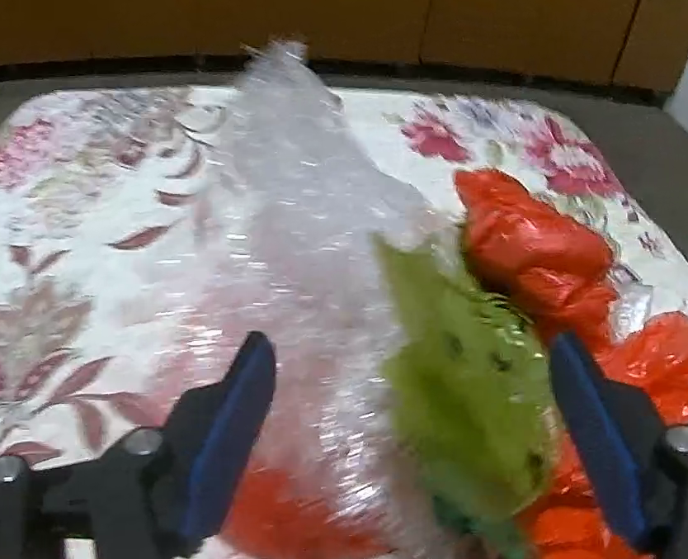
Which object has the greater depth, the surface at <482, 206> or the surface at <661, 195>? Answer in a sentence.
Of the surface at <482, 206> and the surface at <661, 195>, the camera is farther from the surface at <661, 195>.
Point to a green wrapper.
<468, 404>
